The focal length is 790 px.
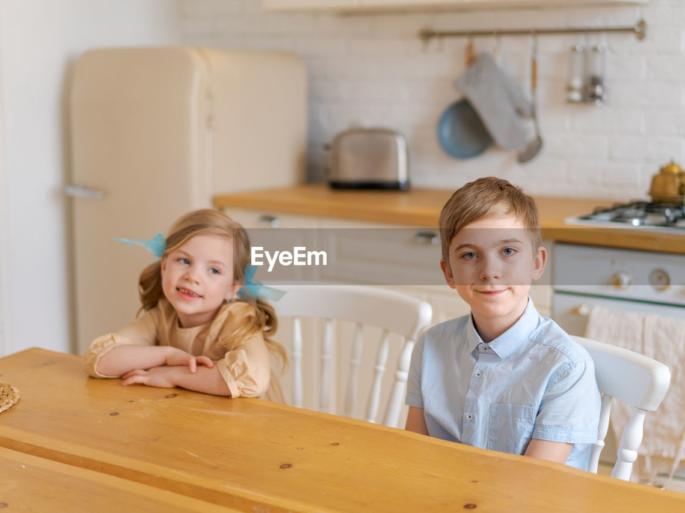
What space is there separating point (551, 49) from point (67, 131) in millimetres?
1749

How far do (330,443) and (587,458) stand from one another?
45cm

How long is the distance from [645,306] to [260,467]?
54.9 inches

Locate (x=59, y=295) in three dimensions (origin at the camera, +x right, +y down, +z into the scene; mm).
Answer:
(-1060, 147, 2973)

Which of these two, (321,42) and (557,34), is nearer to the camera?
(557,34)

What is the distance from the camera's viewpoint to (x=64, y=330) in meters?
3.02

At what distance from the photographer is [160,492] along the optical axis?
932mm

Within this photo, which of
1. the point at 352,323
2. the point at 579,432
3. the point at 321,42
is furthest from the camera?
the point at 321,42

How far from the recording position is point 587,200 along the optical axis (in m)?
2.59

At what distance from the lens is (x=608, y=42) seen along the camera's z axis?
2.55 m

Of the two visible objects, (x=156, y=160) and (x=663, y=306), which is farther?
(x=156, y=160)

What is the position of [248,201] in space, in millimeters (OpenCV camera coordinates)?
(-313, -182, 2629)

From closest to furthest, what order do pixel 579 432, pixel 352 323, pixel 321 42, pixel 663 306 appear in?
pixel 579 432, pixel 663 306, pixel 352 323, pixel 321 42

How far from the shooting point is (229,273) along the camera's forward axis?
1.48m

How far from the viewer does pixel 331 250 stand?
255cm

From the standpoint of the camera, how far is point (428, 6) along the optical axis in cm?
264

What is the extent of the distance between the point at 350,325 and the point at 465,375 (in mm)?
1256

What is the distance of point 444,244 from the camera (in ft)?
4.34

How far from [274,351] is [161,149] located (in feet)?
4.49

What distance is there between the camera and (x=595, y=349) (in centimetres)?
123

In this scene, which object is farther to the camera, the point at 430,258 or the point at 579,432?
the point at 430,258

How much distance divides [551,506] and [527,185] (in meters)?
1.99

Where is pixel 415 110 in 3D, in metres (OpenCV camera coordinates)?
(0.27, -0.55, 2.95)
